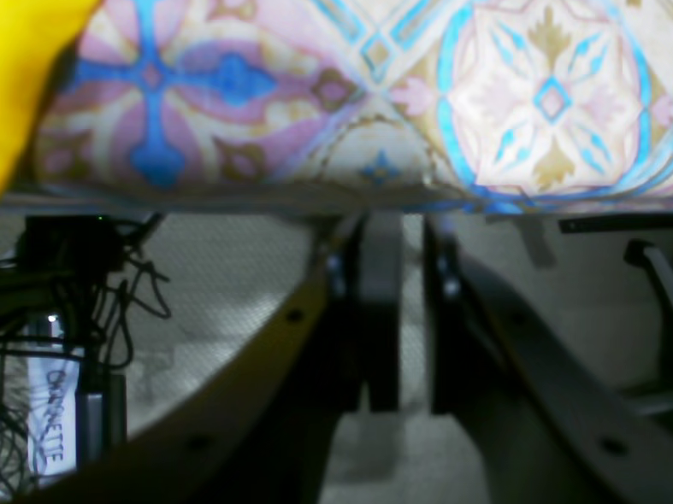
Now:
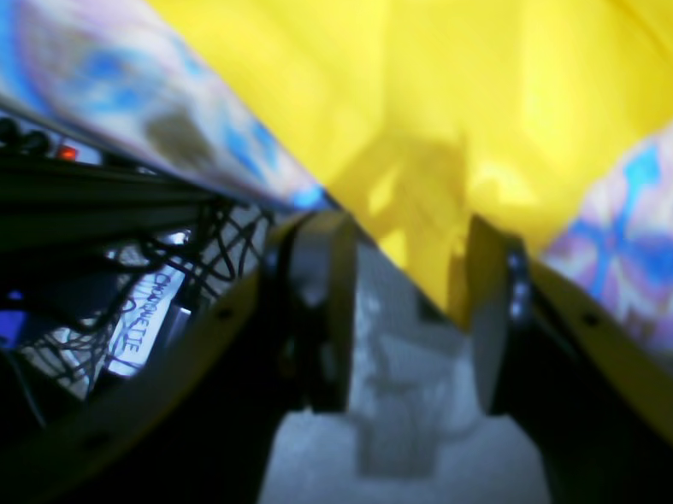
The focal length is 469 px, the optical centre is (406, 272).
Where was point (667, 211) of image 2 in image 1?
[200, 18]
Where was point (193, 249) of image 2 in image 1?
[77, 333]
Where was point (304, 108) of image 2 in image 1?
out of view
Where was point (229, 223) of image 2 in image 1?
[106, 292]
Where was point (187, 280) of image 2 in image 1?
[87, 367]
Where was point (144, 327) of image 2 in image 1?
[58, 432]
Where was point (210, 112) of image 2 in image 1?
out of view
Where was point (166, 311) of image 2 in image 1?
[74, 406]
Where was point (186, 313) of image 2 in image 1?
[98, 399]
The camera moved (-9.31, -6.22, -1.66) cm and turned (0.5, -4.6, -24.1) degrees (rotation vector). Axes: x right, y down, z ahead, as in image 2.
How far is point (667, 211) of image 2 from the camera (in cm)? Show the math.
Match in image 1: (200, 18)
Lens distortion: small
Without the rotation = (200, 18) rotated by (-0.5, 4.6, 24.1) degrees = (359, -24)
Parallax in x = 359 - 667 = -308 px
Pixels from centre = 359 - 406 = -47 px
Depth = (focal length * move right - pixels from centre * move ahead) / parallax = (469 * (-9.31) - (-47) * (-1.66)) / (-308) = (-4366.39 - 78.02) / (-308) = -4444.41 / (-308) = 14.4 cm
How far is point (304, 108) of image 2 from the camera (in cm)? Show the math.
Match in image 1: out of view, so can't triangulate
Estimated depth ≈ 12.1 cm
